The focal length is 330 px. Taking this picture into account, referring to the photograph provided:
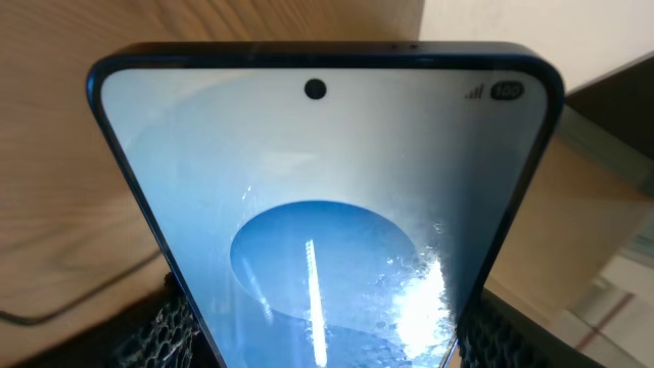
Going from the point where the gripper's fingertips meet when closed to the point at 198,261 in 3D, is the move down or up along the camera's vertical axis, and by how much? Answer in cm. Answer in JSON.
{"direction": "up", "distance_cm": 1.7}

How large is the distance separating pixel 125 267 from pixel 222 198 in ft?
1.352

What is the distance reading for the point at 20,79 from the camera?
0.566 ft

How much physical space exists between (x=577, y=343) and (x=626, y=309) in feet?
1.446

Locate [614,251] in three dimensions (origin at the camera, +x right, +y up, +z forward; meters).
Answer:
(0.743, -0.176, 0.856)

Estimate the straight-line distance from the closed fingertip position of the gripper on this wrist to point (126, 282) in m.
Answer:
0.426

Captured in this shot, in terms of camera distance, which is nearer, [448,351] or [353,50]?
[353,50]

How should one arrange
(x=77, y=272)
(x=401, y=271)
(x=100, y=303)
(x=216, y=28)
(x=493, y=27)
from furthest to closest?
(x=493, y=27) → (x=100, y=303) → (x=77, y=272) → (x=216, y=28) → (x=401, y=271)

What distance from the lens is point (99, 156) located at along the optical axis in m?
0.252

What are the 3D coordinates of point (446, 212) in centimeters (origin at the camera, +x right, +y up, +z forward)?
(2.3, -0.5, 6.4)

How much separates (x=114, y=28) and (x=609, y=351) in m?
3.554

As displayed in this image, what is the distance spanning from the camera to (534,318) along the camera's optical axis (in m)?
0.909

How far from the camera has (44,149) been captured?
0.688 feet

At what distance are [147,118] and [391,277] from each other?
5.8 cm

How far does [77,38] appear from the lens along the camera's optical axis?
182mm

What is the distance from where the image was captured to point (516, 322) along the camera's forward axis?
0.227ft

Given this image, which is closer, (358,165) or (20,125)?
(358,165)

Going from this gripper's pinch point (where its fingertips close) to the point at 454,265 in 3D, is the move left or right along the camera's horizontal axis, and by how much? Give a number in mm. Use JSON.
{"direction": "right", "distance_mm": 28}

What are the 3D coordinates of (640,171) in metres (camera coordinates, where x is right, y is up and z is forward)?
(0.842, 0.036, 0.891)

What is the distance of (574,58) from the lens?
621 millimetres

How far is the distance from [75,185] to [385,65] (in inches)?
11.27

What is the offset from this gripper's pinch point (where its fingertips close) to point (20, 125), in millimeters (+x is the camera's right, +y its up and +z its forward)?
(-175, 67, 93)

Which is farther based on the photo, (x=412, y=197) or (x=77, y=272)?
(x=77, y=272)

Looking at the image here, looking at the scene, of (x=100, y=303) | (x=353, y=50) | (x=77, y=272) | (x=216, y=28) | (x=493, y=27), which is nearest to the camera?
(x=353, y=50)

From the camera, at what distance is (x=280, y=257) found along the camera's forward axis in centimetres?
7.2

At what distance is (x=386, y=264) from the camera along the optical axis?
0.238 feet

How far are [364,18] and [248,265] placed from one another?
20.41 inches
